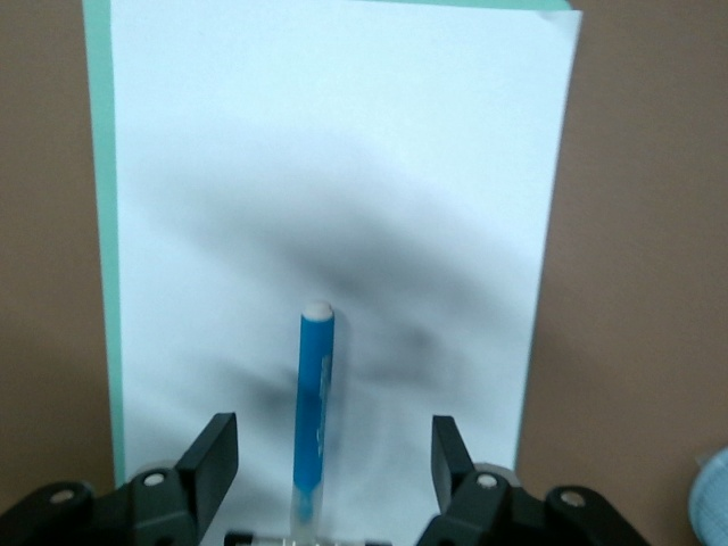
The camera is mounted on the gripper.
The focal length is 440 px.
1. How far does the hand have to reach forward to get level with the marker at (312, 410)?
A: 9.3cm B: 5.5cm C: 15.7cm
B
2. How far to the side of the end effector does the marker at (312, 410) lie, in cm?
1.6cm to the left
